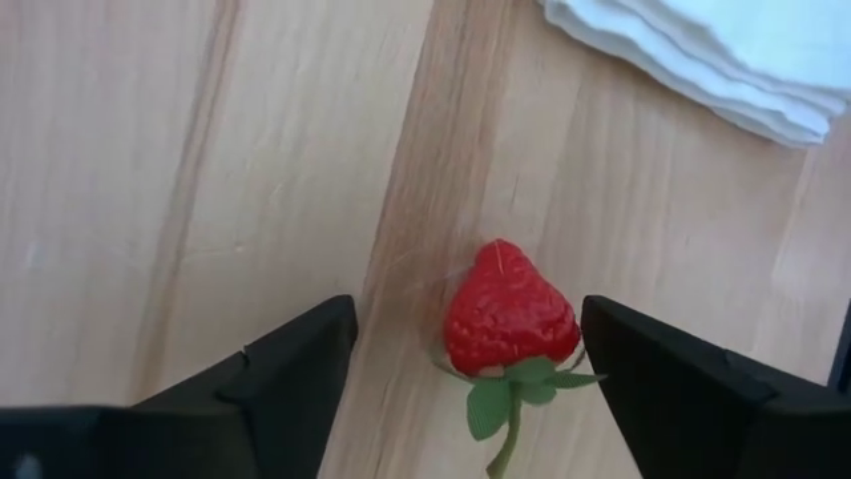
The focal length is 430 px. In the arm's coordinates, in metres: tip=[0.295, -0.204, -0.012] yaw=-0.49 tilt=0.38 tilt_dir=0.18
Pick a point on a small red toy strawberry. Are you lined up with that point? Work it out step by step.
Small red toy strawberry: pixel (509, 325)
Where the gripper would land: (468, 319)
Error right in the image ~ -0.001 m
Error up in the image ~ 0.005 m
Image right, in the arm's axes = (cos(yaw), sin(yaw)) = (cos(-0.49), sin(-0.49)) = (0.882, -0.471)
Image up, in the arm's axes = (-sin(yaw), cos(yaw)) = (0.471, 0.882)
Move = error right * image right + error up * image up = -0.001 * (0.882, -0.471) + 0.005 * (0.471, 0.882) = (0.001, 0.005) m
Goal = tip + move = (0.295, -0.204) + (0.001, 0.005) = (0.296, -0.199) m
Distance to move = sqrt(0.001**2 + 0.005**2) = 0.005 m
Lined up (within 0.02 m)? 0.005 < 0.02, so yes
